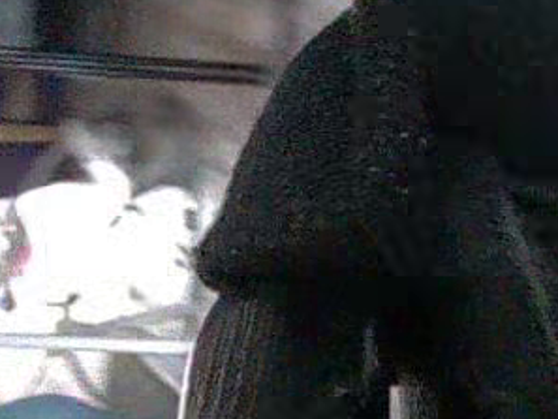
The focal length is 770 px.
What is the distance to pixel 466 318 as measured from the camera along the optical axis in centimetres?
6.1

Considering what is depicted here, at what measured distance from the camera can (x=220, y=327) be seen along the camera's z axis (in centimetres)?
6.5

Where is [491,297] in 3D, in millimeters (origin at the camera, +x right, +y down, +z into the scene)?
(17, 7, 62)

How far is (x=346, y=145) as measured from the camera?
6.7 cm

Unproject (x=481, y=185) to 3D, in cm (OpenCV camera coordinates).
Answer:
(1.8, -0.2, 6.6)

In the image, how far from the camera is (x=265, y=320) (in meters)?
0.062

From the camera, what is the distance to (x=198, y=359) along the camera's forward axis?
0.066m

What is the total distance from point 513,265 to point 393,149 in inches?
0.54

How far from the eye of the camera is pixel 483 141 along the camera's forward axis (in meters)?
0.069

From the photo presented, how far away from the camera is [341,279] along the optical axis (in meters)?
0.063

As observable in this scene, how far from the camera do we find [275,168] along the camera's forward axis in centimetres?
6.9

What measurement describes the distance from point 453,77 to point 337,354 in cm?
2.8

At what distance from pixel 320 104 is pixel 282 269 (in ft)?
0.053

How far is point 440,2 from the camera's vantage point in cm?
7.4

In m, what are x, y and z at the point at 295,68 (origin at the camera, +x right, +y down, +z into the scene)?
(0.002, -0.014, 0.074)
